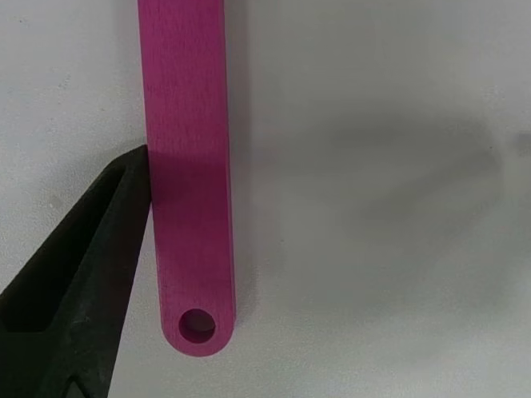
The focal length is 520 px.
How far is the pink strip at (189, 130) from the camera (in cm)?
10.9
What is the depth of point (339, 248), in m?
0.12
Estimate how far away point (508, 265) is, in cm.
12.5
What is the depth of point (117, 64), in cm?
10.8
